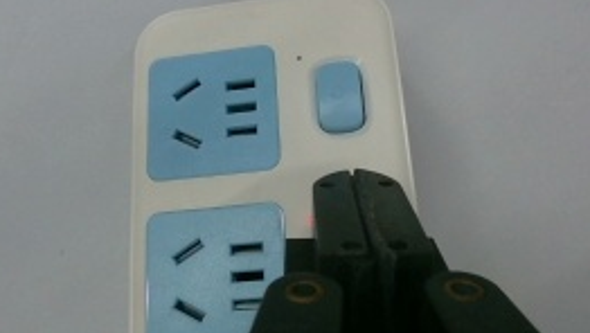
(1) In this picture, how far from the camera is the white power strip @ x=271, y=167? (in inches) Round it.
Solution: 5 inches
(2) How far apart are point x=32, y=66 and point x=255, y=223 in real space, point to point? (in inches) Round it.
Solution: 4 inches
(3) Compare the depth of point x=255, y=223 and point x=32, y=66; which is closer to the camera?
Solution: point x=255, y=223
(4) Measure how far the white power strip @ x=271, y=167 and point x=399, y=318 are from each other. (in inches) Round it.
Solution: 2 inches
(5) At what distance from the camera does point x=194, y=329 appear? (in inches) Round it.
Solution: 4 inches
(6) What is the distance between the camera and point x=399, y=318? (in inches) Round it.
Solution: 3 inches
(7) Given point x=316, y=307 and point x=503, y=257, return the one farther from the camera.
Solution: point x=503, y=257
